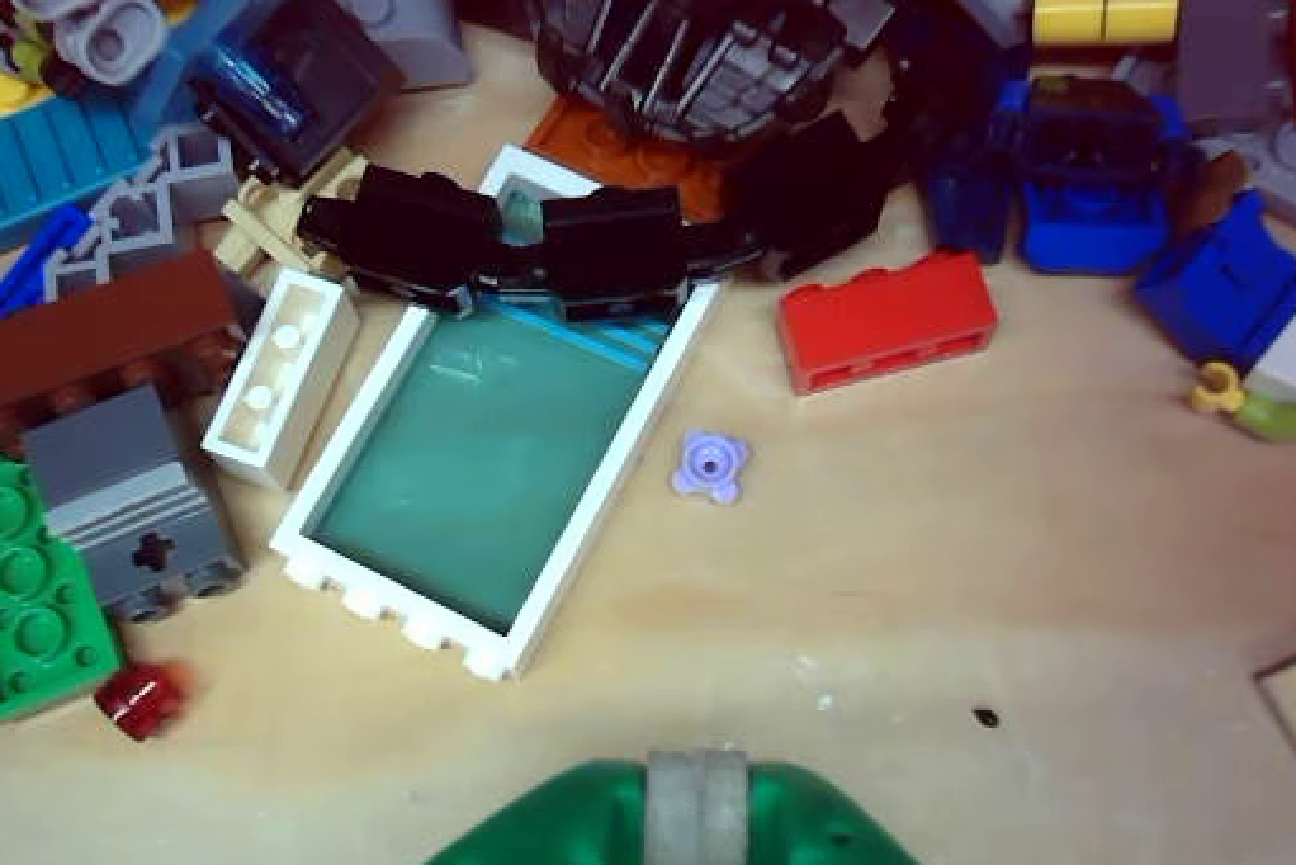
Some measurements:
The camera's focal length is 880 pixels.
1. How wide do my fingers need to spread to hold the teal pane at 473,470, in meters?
0.040m
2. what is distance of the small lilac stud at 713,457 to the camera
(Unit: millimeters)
162mm
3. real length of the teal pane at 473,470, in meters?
0.057m
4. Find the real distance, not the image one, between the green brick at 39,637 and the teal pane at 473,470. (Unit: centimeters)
8.2cm
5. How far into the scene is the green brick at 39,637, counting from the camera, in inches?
6.1in
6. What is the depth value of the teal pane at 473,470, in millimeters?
164mm
